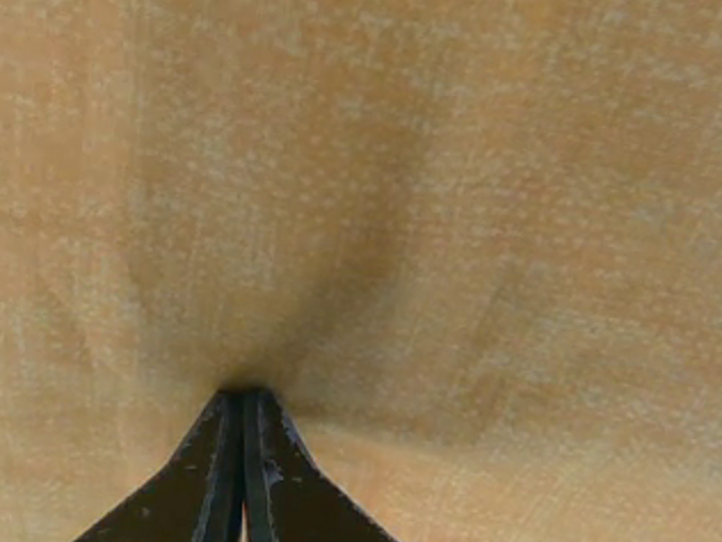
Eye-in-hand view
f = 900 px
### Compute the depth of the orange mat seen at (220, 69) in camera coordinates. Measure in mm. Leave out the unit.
105

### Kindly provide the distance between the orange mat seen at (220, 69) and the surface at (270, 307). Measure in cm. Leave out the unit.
3.7

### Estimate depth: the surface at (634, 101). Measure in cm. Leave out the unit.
10.8

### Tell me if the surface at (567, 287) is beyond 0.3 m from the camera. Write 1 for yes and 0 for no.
0

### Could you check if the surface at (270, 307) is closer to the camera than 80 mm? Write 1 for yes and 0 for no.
0

